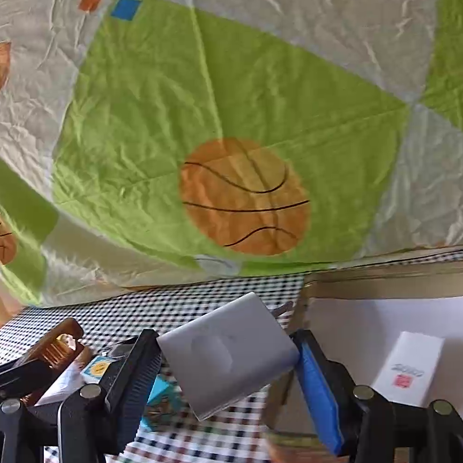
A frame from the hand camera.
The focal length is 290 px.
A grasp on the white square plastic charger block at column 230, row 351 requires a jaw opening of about 4.5 centimetres.
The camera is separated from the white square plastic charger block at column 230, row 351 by 10.5 centimetres.
